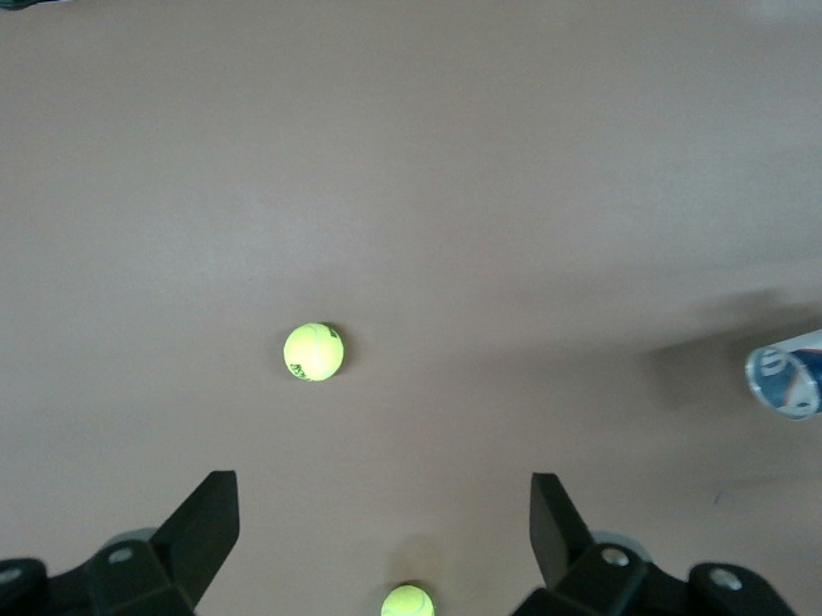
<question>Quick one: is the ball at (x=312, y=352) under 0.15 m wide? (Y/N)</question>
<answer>Y</answer>
